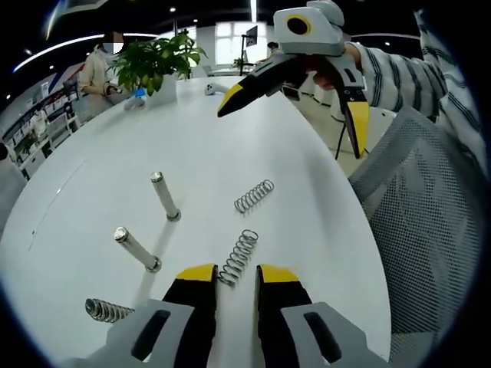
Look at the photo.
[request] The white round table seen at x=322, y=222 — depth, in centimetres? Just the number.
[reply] 16.1
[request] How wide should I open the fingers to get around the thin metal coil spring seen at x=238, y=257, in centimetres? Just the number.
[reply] 1.8
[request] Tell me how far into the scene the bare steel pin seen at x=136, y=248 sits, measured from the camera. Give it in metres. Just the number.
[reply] 0.096
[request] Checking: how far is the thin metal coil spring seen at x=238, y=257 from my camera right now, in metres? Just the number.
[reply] 0.136
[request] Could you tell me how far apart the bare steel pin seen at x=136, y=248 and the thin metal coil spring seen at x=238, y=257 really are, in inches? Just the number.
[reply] 3.4
